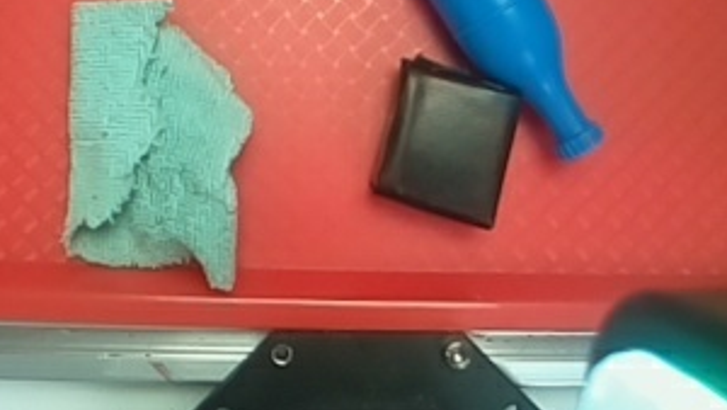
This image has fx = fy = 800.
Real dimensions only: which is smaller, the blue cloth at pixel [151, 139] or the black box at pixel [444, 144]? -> The black box.
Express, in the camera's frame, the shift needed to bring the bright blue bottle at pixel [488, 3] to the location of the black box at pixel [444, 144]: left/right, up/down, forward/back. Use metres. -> Left by 0.01 metres, down by 0.05 metres, forward by 0.00 metres.
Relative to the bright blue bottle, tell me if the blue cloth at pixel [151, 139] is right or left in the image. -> Left.
